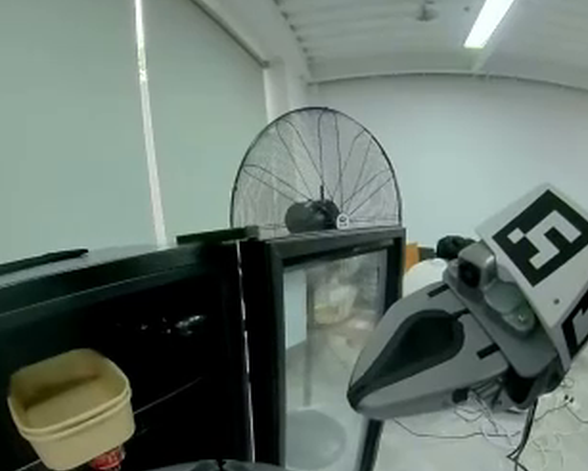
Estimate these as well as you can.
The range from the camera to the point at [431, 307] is 22 cm.
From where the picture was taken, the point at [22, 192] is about 73 cm away.
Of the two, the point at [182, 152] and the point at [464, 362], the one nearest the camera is the point at [464, 362].
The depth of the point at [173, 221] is 150 cm.
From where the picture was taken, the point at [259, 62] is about 304 cm away.
